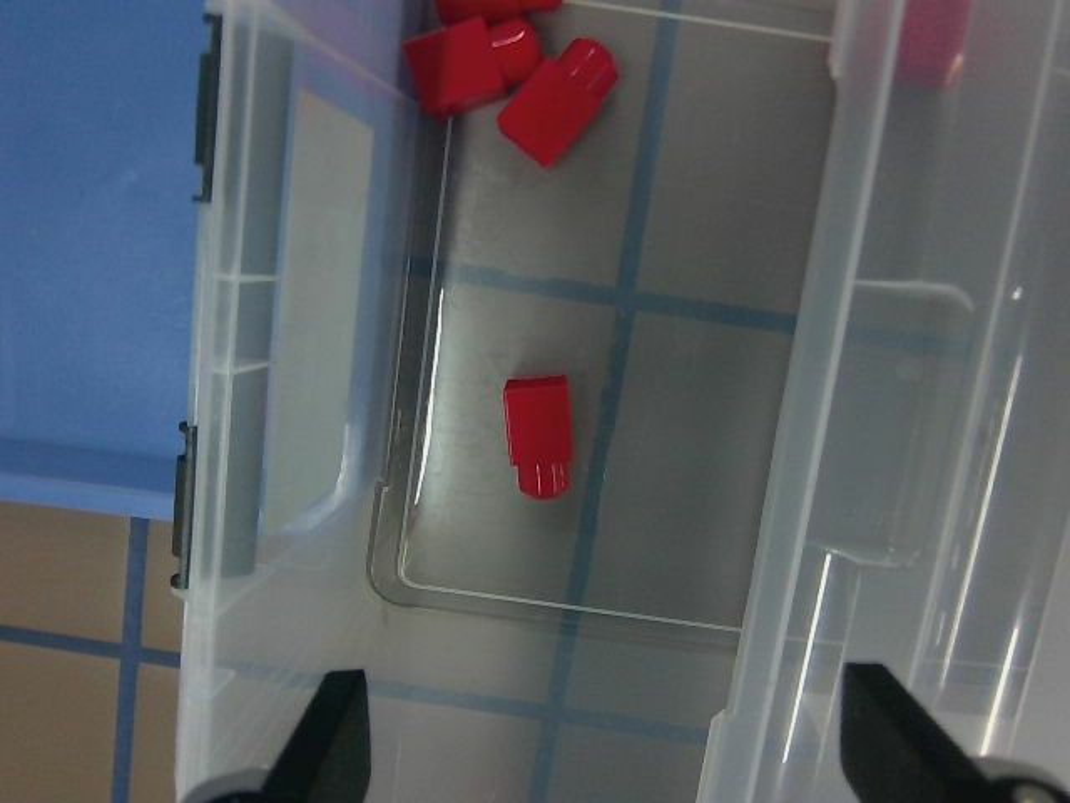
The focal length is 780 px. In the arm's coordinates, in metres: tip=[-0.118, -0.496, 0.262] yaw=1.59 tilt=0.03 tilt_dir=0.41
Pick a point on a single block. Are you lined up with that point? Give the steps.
Single block: pixel (539, 435)
Going straight down, the gripper lands at: (562, 460)
Error right in the image ~ -0.012 m
Error up in the image ~ 0.012 m
Image right, in the arm's axes = (cos(yaw), sin(yaw)) = (cos(1.59), sin(1.59)) = (-0.019, 1.000)
Image up, in the arm's axes = (-sin(yaw), cos(yaw)) = (-1.000, -0.019)
Move = error right * image right + error up * image up = -0.012 * (-0.019, 1.000) + 0.012 * (-1.000, -0.019) = (-0.012, -0.012) m
New position = tip + move = (-0.118, -0.496) + (-0.012, -0.012) = (-0.130, -0.508) m
Length of the move = sqrt((-0.012)**2 + (-0.012)**2) = 0.017 m
Lined up (within 0.02 m)? 0.017 < 0.02, so yes
